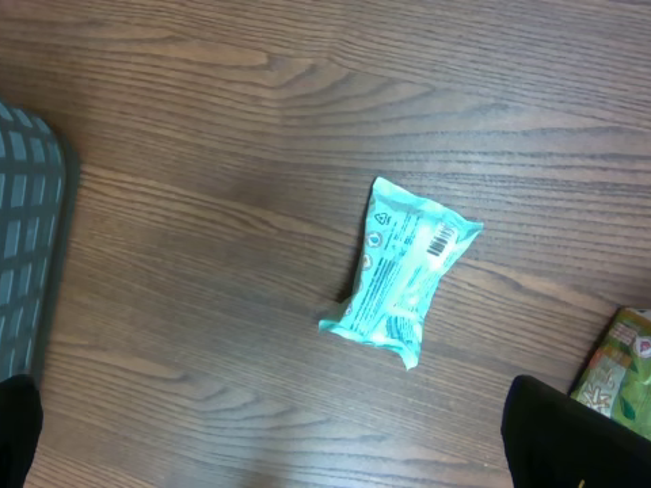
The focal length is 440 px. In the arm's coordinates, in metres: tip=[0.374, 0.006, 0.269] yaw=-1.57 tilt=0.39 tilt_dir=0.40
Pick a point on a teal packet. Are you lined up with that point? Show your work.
Teal packet: pixel (419, 236)
Spot straight below the gripper: (314, 254)
Offset right in the picture ≈ 0.079 m
Offset up in the picture ≈ 0.019 m
Picture right, in the arm's axes = (cos(yaw), sin(yaw)) = (cos(-1.57), sin(-1.57)) = (0.001, -1.000)
Picture up, in the arm's axes = (-sin(yaw), cos(yaw)) = (1.000, 0.001)
Move = offset right × picture right + offset up × picture up = 0.079 × (0.001, -1.000) + 0.019 × (1.000, 0.001) = (0.019, -0.079) m
New position = tip + move = (0.374, 0.006) + (0.019, -0.079) = (0.393, -0.073) m
Distance to move = √(0.019² + (-0.079)²) = 0.081 m
Lined up (within 0.02 m)? 0.081 ≥ 0.02, so no
